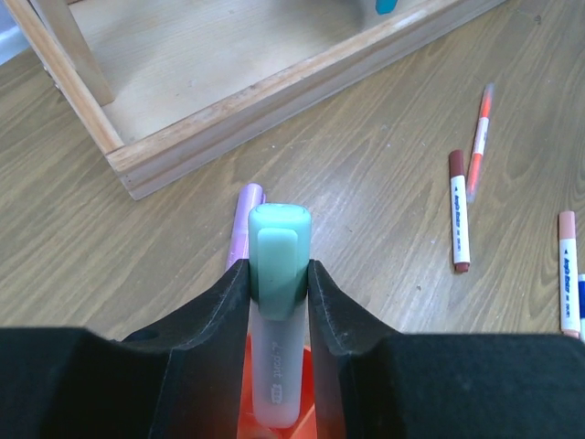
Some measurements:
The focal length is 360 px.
<question>How far apart are the jaw tips and the orange pen? Reply in plain English.</question>
<answer>Straight-line range from the fingertips to the orange pen: 0.306 metres.</answer>
<question>tool tip to the purple highlighter, distance please
Reply in plain English.</question>
<answer>The Euclidean distance from the gripper fingertips to the purple highlighter is 0.150 metres.</answer>
